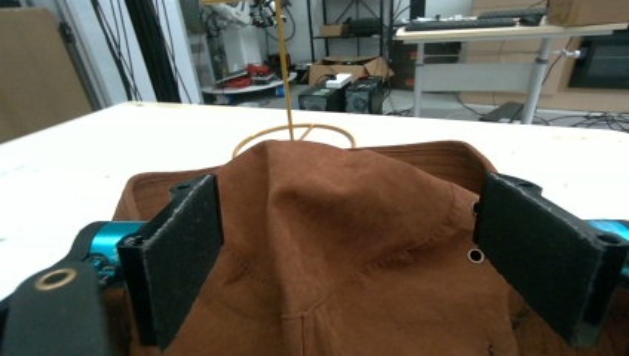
> Say the depth of the spot at pixel 344,333. [cm]
15.7 cm
> i need the depth for the spot at pixel 407,91
[cm]
275.0 cm
> i need the depth for the spot at pixel 40,39
[cm]
161.7 cm
> From where the camera stands, is the spot at pixel 58,193 or the spot at pixel 273,242 closer?
The spot at pixel 273,242
> Depth to the spot at pixel 166,92, please. [cm]
150.0 cm
> Compute the depth of the spot at pixel 227,258 in camera coordinates. [cm]
18.3 cm
